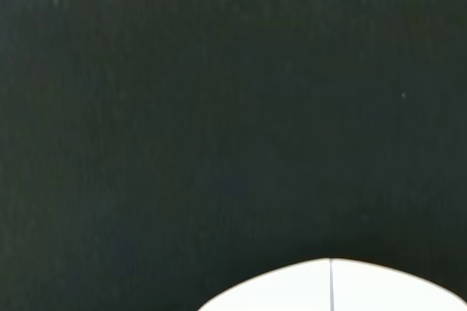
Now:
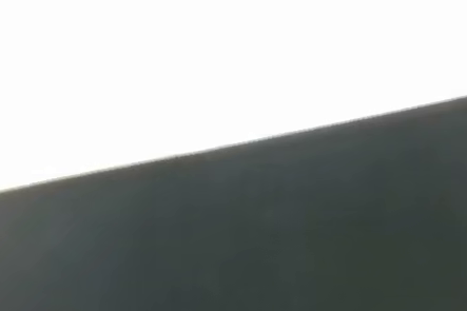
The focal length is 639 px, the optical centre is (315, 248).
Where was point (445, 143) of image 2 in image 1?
out of view
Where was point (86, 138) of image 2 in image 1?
out of view
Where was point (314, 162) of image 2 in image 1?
out of view
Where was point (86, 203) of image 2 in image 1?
out of view
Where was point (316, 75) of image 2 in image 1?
out of view
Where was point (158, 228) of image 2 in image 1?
out of view
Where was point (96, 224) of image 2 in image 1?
out of view
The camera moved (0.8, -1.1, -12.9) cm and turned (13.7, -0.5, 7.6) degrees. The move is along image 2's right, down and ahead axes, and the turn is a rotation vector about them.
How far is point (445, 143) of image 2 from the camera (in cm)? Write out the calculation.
Match in image 1: out of view, so can't triangulate
Depth by eye ≈ 24.7 cm
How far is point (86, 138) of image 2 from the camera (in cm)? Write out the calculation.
Match in image 1: out of view, so can't triangulate
Depth by eye ≈ 23.2 cm
